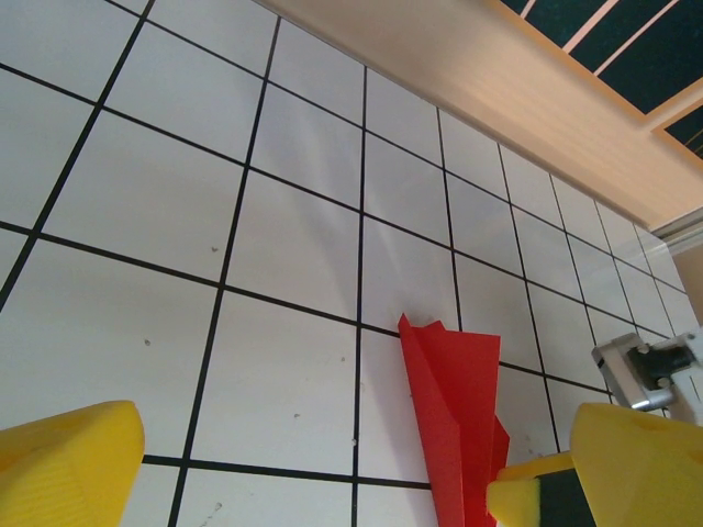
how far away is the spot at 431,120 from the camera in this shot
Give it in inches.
19.1 in.
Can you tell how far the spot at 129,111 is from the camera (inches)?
11.2 in.
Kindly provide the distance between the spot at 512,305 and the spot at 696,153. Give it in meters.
0.436 m.
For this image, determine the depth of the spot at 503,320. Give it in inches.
15.7 in.
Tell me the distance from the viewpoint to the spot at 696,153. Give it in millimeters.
609 mm.
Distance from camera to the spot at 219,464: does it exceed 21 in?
No.
